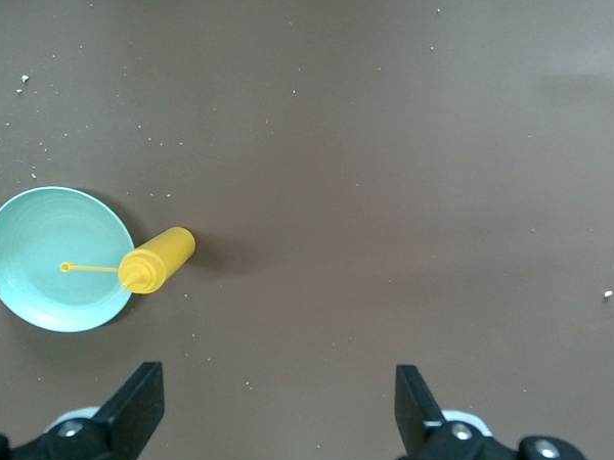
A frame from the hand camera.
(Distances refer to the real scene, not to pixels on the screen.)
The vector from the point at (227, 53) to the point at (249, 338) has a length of 15.3 inches.
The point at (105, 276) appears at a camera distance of 21.5 inches.
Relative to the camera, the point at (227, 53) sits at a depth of 19.7 inches.
